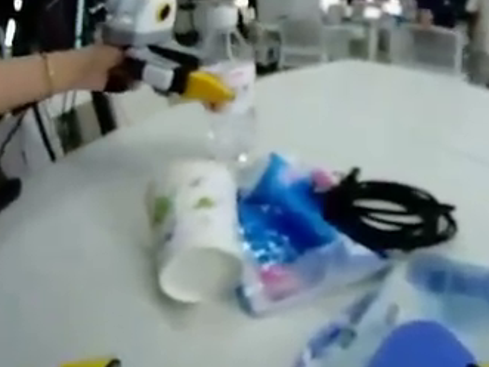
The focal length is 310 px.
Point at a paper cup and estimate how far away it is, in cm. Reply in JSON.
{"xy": [192, 200], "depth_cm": 18.9}
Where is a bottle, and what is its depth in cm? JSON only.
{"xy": [225, 51], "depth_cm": 28.3}
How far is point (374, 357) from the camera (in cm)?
15.6
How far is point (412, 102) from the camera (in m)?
0.553
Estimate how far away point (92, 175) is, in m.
0.366
